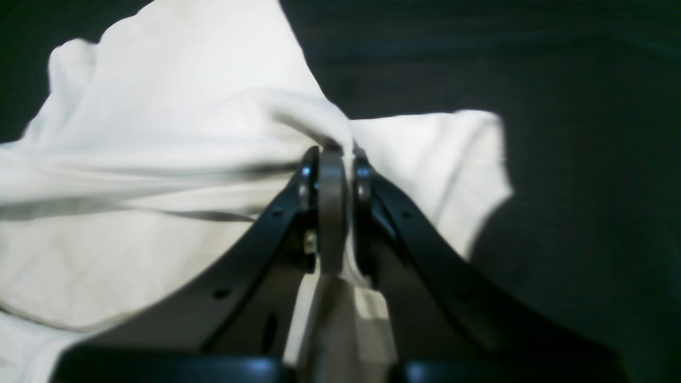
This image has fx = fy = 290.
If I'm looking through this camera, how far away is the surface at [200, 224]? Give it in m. About 0.155 metres.
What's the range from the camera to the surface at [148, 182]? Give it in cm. About 14.8 centimetres.
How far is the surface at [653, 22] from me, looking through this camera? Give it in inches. About 6.0 inches.
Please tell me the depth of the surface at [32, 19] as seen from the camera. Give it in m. About 0.206 metres.
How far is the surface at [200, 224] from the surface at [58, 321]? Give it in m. About 0.090 metres.
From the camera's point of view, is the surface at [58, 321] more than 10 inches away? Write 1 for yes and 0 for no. 0
